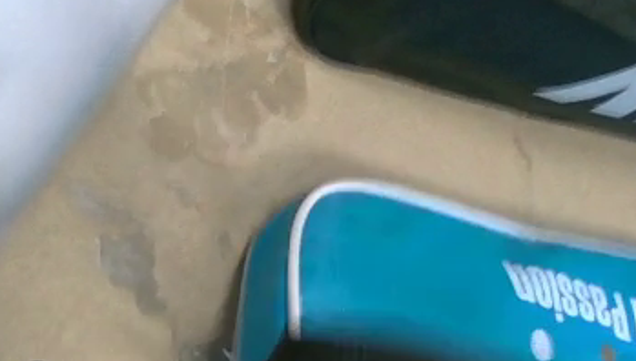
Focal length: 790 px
**Question:** Estimate the camera's range to the point at [77, 117]. (Unit: inches) Leave out the unit.
**Answer:** 6

**Question:** I want to know how far the point at [101, 2] is from the camera. (Unit: inches) Leave out the unit.
**Answer:** 6

**Question:** what is distance of the point at [512, 55] to the camera
(Unit: inches) Leave out the unit.
**Answer:** 9

**Question:** Of the point at [115, 132] and the point at [281, 161], which sits deeper in the scene?
**Answer:** point at [281, 161]

**Question:** What's the spatial distance between the point at [281, 161] and the point at [77, 117] (inches)? Leave out the unit.
**Answer:** 4

**Question:** Straight-line distance, the point at [101, 2] to the point at [512, 55] (inches)? Leave out the unit.
**Answer:** 5

**Question:** Please tell me the depth of the point at [534, 84] as seen from the camera. (Unit: inches) Leave out the unit.
**Answer:** 10

**Question:** What distance is the point at [558, 143] from the camera at (inches)? Leave out the unit.
**Answer:** 13

